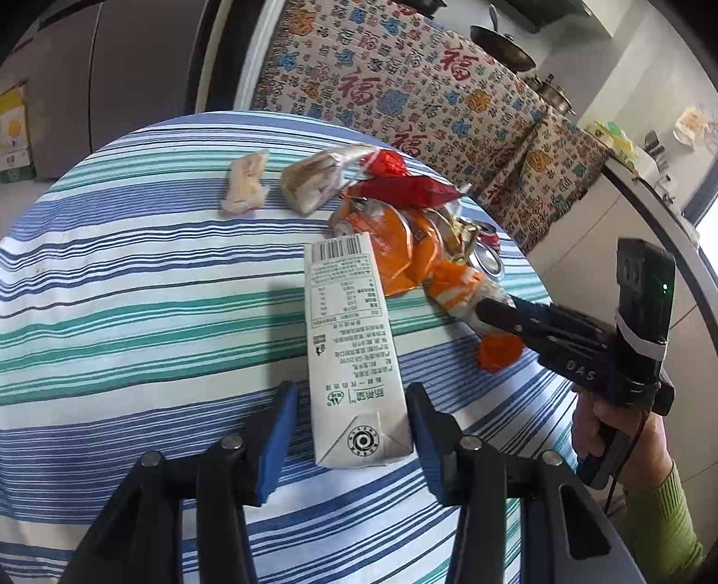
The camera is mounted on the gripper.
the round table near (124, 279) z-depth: 0.128 metres
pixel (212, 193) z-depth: 0.204 metres
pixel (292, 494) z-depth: 0.103 metres
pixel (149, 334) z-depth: 0.119 metres
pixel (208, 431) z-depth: 0.106 metres
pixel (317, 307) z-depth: 0.129 metres
